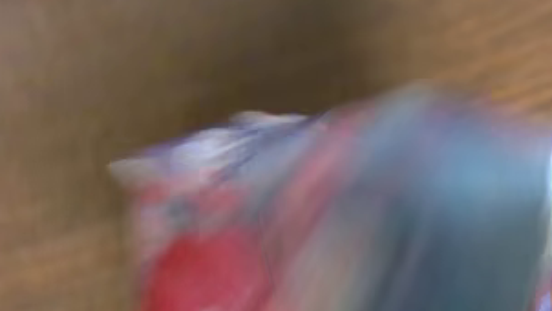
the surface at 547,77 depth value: 227 millimetres.
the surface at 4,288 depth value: 206 millimetres.
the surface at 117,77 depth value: 225 millimetres.
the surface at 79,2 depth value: 232 millimetres.
